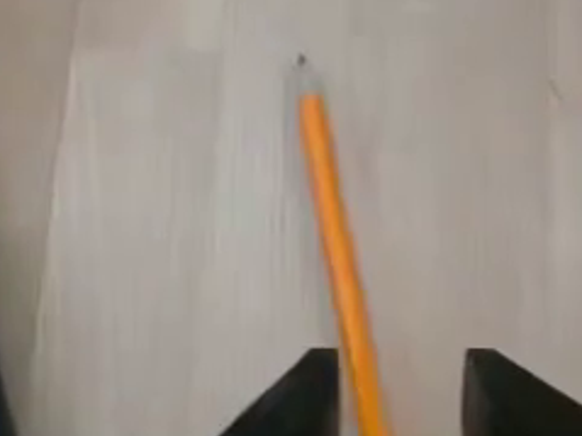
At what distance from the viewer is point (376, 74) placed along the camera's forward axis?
0.228 meters

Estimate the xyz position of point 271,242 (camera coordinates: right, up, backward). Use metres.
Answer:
(-0.005, -0.007, -0.221)

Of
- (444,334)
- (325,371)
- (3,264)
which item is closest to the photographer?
(325,371)

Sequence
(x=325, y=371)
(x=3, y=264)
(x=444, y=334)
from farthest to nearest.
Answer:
(x=3, y=264)
(x=444, y=334)
(x=325, y=371)

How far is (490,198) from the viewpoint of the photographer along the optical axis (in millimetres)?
216

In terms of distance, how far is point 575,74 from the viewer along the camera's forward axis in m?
0.220

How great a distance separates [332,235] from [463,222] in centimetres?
3.6

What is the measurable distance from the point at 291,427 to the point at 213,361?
140 millimetres

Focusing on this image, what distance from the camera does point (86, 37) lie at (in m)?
0.243

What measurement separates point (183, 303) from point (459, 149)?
0.088 metres

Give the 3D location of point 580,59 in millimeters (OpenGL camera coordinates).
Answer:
(81, 44, -221)

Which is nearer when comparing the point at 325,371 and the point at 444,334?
the point at 325,371

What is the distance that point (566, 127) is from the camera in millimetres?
217

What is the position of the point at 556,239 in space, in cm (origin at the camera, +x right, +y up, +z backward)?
(7.1, -0.6, -21.1)

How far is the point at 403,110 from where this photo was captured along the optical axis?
0.737 ft

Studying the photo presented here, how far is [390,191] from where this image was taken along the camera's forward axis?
220 mm

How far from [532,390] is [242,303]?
0.136m

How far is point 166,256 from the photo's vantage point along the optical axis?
0.734ft

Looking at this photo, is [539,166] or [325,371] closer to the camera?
[325,371]

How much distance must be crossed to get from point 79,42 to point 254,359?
0.362 ft

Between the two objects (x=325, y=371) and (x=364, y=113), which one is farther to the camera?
(x=364, y=113)

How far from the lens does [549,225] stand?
0.212 meters

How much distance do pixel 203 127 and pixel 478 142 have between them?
3.09 inches
